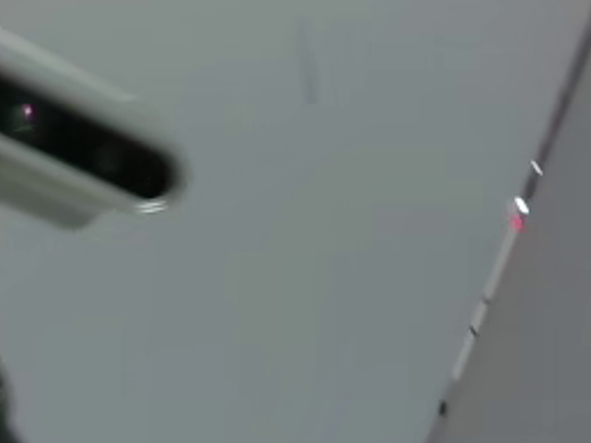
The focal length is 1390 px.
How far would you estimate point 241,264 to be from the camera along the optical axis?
885 millimetres

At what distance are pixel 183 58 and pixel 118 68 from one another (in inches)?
1.64

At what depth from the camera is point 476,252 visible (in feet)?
3.11

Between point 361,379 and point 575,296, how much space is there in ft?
0.49

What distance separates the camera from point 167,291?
86.8 centimetres

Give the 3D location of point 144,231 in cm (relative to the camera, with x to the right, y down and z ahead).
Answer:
(-9.3, 0.6, 85.8)

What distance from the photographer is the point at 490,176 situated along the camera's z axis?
3.110 feet

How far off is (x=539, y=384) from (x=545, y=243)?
0.318 feet

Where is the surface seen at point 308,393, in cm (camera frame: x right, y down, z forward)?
(0.8, 11.2, 91.2)

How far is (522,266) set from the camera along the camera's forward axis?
935 mm

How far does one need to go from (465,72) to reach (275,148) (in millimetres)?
143

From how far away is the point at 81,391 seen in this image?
0.85 metres

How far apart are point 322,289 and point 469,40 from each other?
0.19m

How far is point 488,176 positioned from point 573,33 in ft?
0.37

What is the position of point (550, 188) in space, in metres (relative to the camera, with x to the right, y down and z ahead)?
(0.170, -0.022, 0.939)

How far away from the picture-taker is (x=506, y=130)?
0.95 metres

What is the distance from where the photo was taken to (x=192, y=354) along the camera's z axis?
2.885 ft

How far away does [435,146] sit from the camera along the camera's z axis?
930 mm
